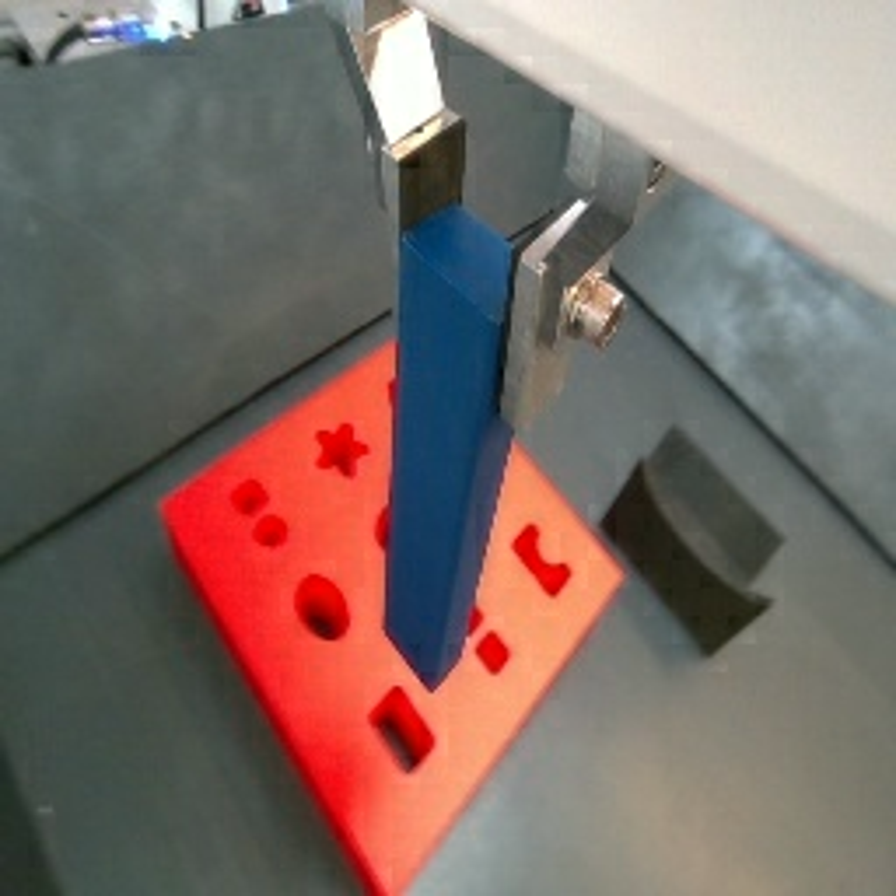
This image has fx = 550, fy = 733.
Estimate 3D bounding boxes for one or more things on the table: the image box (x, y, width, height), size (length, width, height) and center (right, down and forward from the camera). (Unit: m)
1. black curved block: [602, 427, 182, 227]; [0.116, 0.110, 0.063]; [0.213, 0.050, 0.465] m

